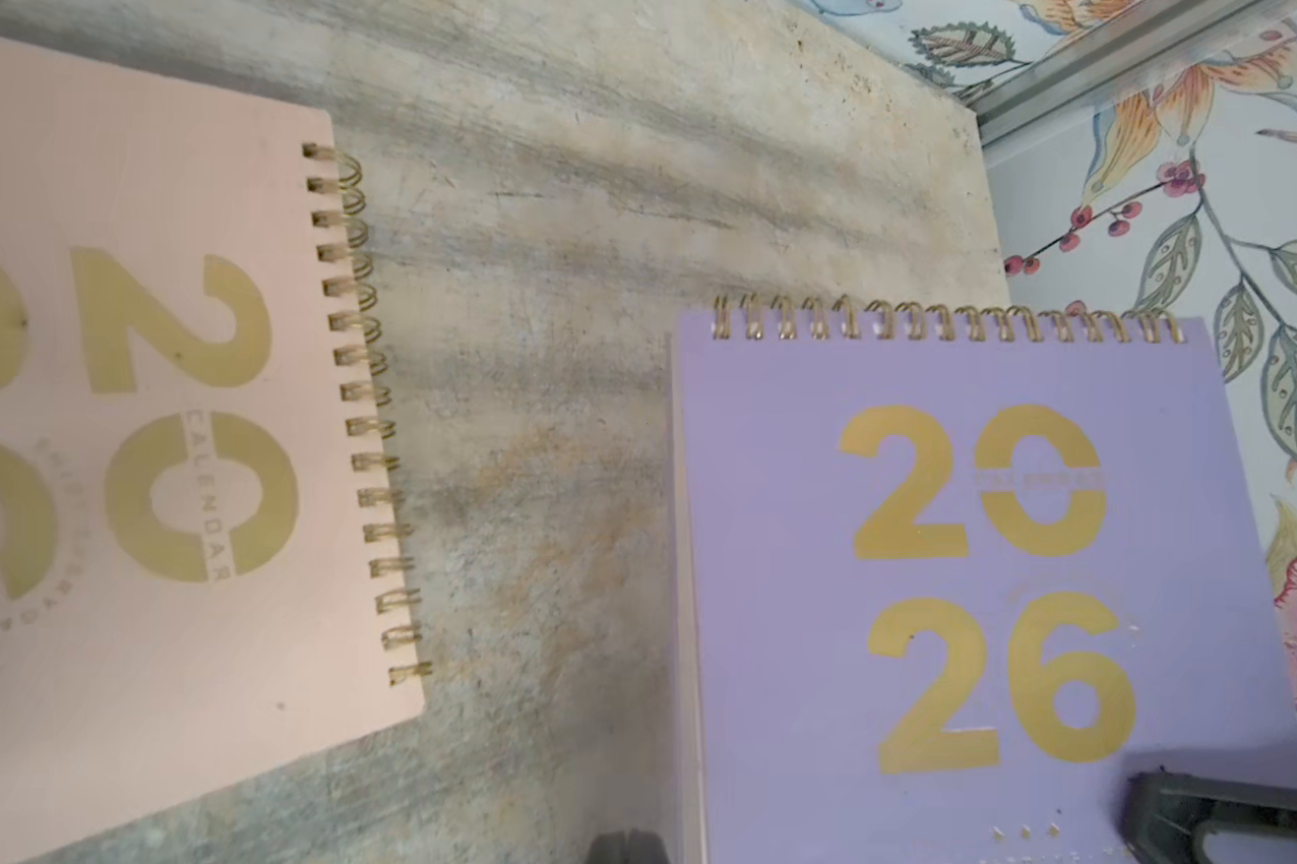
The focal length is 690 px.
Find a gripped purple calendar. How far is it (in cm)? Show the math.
Pixel: (981, 597)
Edges: (693, 628), (1269, 608)
Apparent span = √((1269 - 693)² + (628 - 608)²) = 576 px
Real span ≈ 13.8 cm
Distance = focal length × real span / apparent span = 690 × 13.8 / 576 = 16.5 cm
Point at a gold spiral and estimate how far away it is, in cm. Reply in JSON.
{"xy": [337, 186], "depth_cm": 18.1}
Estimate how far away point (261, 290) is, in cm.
16.7
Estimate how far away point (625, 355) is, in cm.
25.3
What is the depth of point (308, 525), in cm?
16.6
